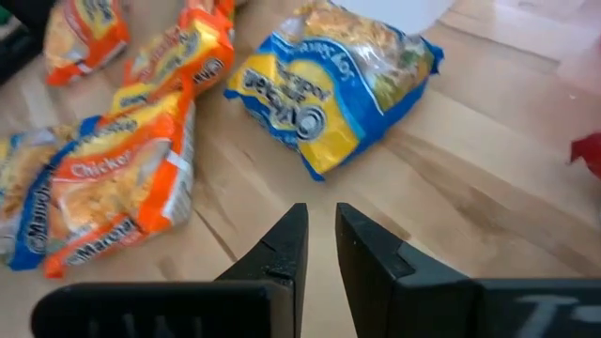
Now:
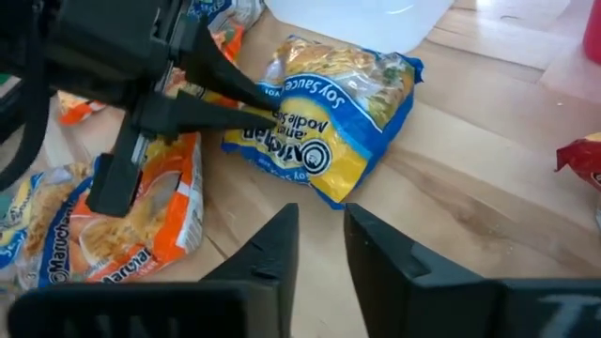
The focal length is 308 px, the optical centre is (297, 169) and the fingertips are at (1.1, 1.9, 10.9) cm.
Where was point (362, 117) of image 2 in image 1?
[365, 95]
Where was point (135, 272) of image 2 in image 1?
[118, 242]
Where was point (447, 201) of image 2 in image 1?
[448, 190]
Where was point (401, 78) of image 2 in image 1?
[417, 64]
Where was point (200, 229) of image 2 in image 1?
[188, 201]
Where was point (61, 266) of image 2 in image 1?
[41, 230]
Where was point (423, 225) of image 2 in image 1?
[419, 213]
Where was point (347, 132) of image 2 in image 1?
[347, 107]
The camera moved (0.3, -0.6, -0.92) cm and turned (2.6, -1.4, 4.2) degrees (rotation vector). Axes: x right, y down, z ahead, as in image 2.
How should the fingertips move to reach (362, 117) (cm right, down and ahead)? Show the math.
Same point in image 1: (365, 95)
Lens distortion: small
Corrected for the turn = (365, 95) rotated by (-2.6, 1.4, -4.2) degrees = (367, 104)
Parallax in y = 104 - 117 = -13 px
Pixels from centre = 104 - 169 = -65 px
Depth = (focal length * move down - pixels from centre * move ahead) / parallax = (308 * (-0.6) - (-65) * (-0.92)) / (-13) = (-184.8 - 59.8) / (-13) = -244.6 / (-13) = 18.8 cm
Right of the camera = (x - centre x) * depth / focal length = (362 - 297) * 18.8 / 308 = 4.0 cm
Down from the camera = (y - centre y) * depth / focal length = (117 - 169) * 18.8 / 308 = -3.2 cm
From the fingertips = (right, down, depth) - fingertips = (4.0, -3.2, 18.8) - (1.1, 1.9, 10.9) = (2.9, -5.1, 7.9) cm
If I closed now, would that point be between the fingertips? no
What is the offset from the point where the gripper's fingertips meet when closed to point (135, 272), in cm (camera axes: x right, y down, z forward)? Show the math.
Same point in image 1: (118, 242)
Lens distortion: small
Corrected for the turn = (118, 242) rotated by (-2.6, 1.4, -4.2) degrees = (132, 269)
Parallax in x = 132 - 135 = -3 px, too small to triangulate
Estimated depth ~ 22.4 cm
Right of the camera ~ -11.9 cm
Down from the camera ~ 7.6 cm
From the fingertips = (right, down, depth) - fingertips = (-11.9, 7.6, 22.4) - (1.1, 1.9, 10.9) = (-13.0, 5.7, 11.5) cm
If I closed now, would that point be between the fingertips? no
